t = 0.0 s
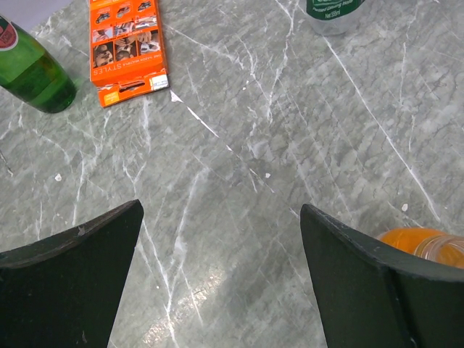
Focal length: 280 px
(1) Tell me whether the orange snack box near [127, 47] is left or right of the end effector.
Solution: Left.
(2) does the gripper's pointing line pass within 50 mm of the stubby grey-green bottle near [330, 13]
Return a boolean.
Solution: False
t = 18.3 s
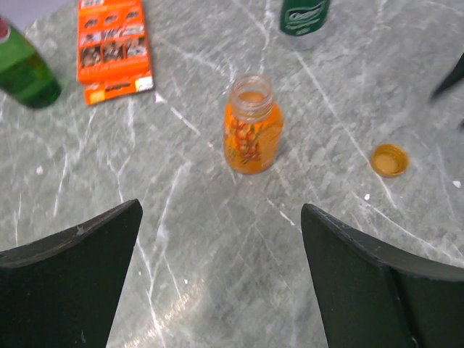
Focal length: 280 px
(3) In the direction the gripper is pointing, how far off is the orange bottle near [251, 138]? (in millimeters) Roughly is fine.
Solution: 120 mm.
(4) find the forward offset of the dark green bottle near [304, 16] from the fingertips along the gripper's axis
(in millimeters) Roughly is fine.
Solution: 310 mm.
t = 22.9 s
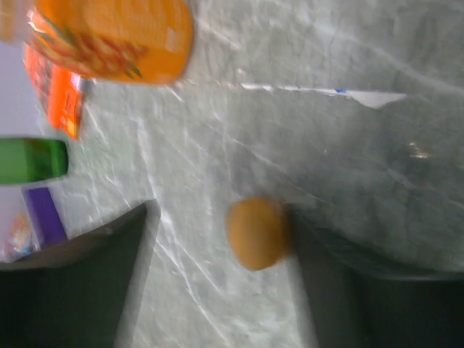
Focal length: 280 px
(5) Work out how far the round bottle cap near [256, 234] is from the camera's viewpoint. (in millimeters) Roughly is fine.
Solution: 153 mm.
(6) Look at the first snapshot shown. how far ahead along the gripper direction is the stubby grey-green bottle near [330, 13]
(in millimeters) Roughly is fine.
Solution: 280 mm.
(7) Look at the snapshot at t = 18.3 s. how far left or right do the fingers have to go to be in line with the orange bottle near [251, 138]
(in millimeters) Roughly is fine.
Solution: Right: 24 mm.
